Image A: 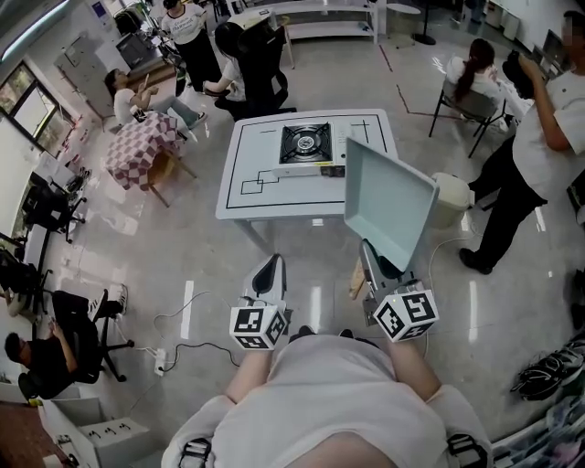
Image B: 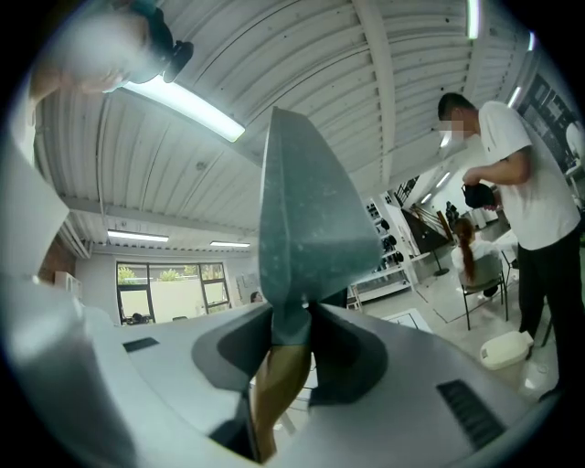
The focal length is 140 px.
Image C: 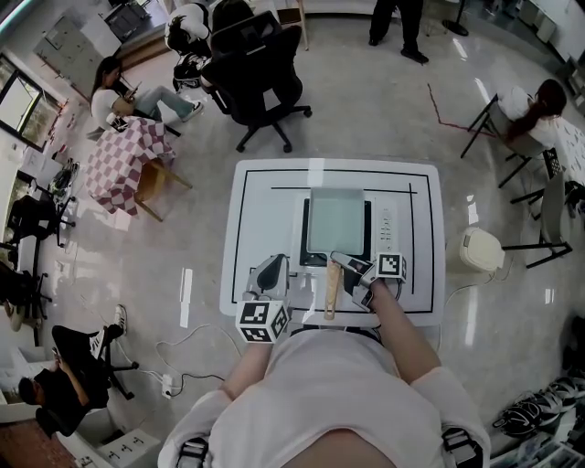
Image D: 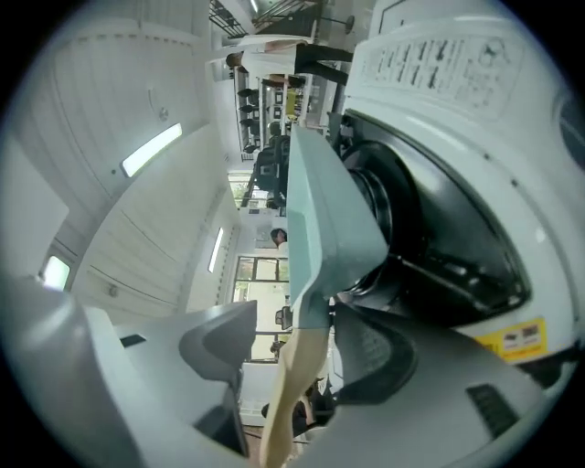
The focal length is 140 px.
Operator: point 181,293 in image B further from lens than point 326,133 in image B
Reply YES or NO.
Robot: YES
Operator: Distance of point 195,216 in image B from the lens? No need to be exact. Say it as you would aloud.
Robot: two hundred forty-seven centimetres
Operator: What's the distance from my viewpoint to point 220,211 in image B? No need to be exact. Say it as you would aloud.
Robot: two hundred sixty-three centimetres
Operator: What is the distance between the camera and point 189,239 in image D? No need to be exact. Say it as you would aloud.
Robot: two hundred forty-seven centimetres
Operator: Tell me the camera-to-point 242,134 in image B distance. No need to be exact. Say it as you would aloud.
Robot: one hundred forty centimetres
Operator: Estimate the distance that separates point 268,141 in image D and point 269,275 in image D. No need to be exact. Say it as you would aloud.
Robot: three hundred ninety-six centimetres
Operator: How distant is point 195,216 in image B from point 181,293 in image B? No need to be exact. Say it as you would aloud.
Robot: two hundred fifty-six centimetres
